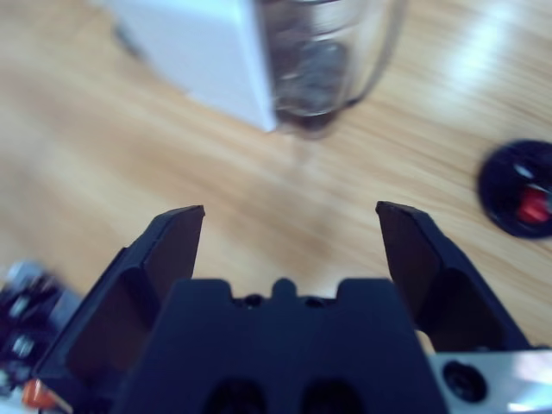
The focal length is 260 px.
The vector from the black capsule stand at <517, 185> to the point at <56, 116> has a length of 0.566 m.
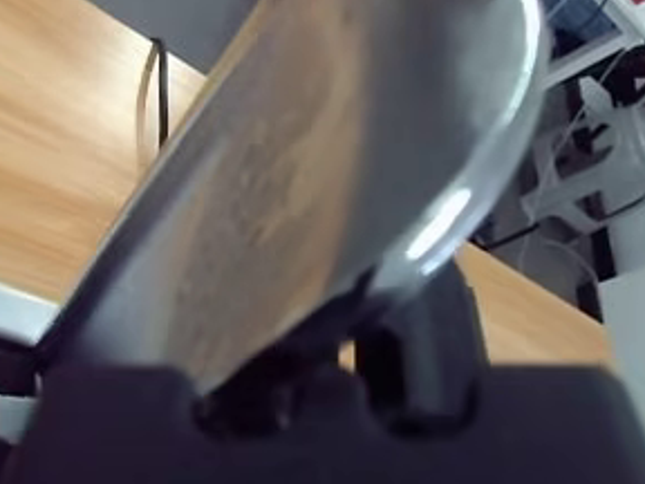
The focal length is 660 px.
The vector from the point at <191, 92> to the point at <567, 265> has a length of 2.265 m.
